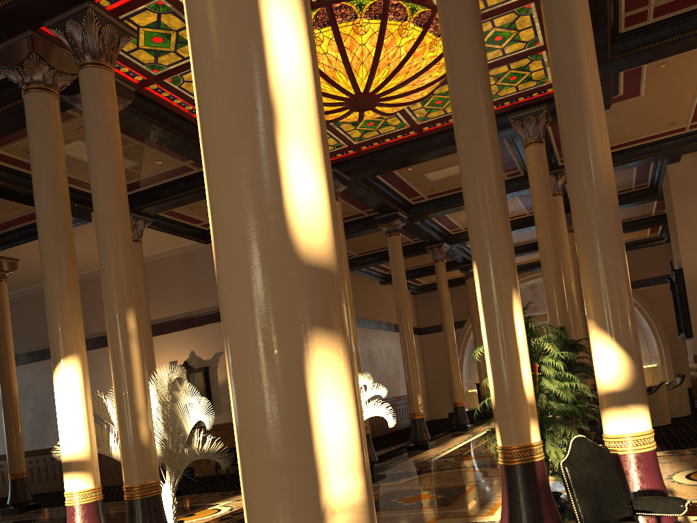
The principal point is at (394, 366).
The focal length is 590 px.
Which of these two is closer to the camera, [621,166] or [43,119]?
[43,119]

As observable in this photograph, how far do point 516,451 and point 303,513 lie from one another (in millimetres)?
3416

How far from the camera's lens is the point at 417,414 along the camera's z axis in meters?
14.5

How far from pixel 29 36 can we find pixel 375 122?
5.39 m

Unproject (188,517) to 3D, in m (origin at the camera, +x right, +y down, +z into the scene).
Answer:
(-3.20, 2.36, 9.25)

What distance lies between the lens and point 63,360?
639 centimetres

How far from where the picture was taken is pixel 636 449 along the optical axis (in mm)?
4340

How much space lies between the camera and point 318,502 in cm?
146

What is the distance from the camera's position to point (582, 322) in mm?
16998

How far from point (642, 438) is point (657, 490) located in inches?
15.4

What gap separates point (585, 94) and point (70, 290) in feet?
18.1

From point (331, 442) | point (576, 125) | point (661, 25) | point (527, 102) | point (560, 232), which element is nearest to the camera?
point (331, 442)

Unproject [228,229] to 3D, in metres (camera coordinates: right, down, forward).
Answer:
(-0.43, -0.35, 1.52)

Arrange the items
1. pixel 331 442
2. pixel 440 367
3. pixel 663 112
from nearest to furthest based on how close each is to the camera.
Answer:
pixel 331 442 < pixel 663 112 < pixel 440 367

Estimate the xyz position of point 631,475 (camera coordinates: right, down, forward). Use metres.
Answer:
(1.75, 0.80, 4.35)

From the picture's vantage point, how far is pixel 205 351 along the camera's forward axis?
1591cm

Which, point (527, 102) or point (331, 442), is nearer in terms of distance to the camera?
point (331, 442)

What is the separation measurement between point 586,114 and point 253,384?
13.0 ft

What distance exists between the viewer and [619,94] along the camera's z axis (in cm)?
1060

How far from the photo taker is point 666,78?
33.8ft

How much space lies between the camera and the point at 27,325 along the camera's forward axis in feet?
59.9

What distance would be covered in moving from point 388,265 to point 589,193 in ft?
58.3
